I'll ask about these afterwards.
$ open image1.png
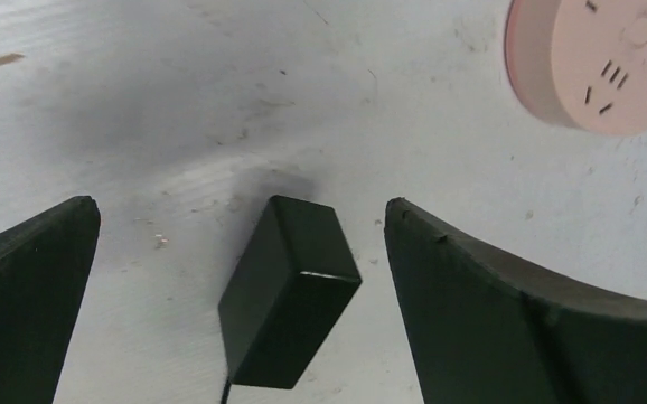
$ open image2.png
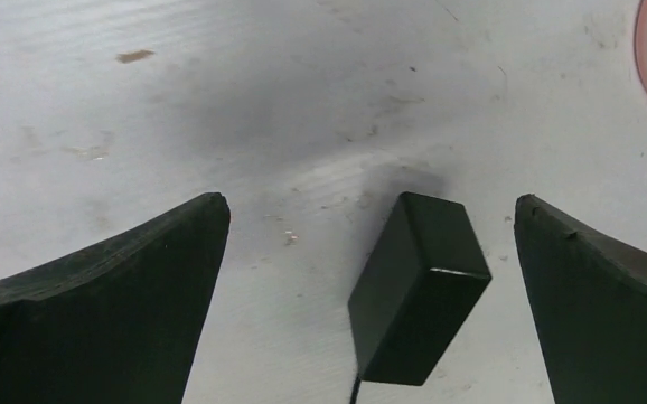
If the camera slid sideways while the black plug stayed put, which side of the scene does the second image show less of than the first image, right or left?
Right
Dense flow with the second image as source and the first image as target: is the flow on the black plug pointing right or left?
Left
